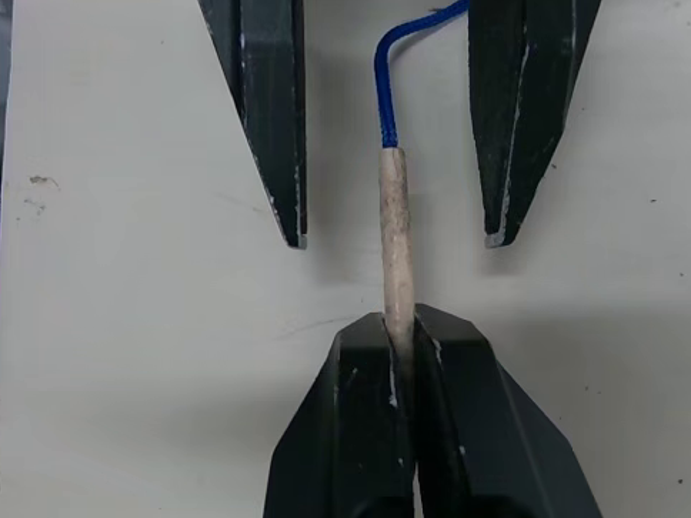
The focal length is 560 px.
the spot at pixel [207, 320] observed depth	11.2 centimeters
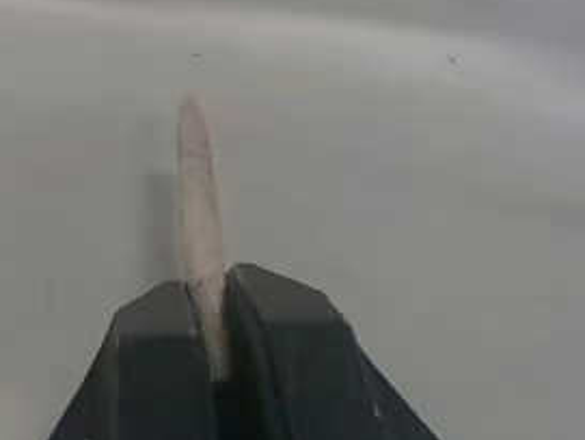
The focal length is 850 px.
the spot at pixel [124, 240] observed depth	11.6 centimeters
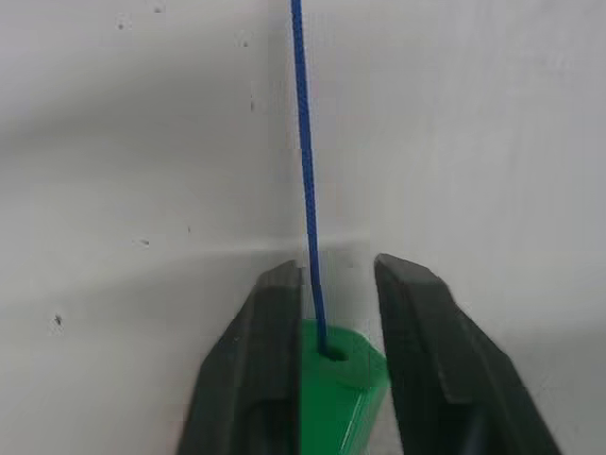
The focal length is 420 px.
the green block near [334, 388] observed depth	9.2 centimeters
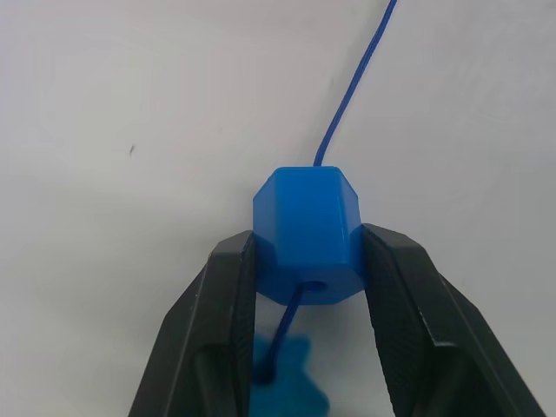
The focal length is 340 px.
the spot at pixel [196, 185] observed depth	12.1 centimeters
